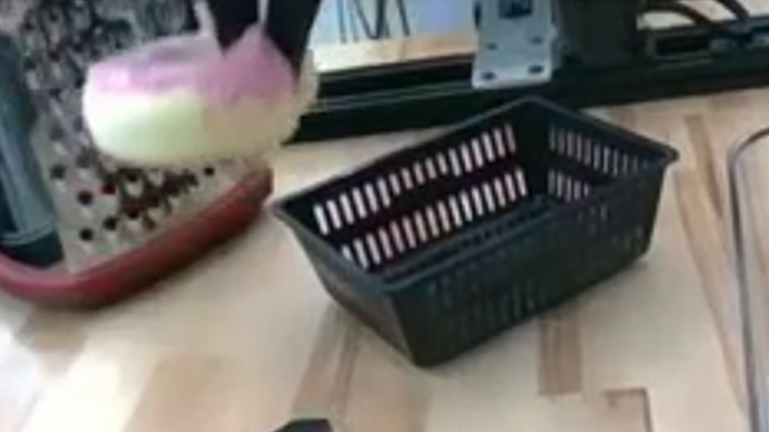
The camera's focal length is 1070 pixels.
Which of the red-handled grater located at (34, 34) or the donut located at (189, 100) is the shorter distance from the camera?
donut

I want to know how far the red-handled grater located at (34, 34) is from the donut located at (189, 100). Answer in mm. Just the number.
212

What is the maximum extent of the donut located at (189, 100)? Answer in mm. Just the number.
68

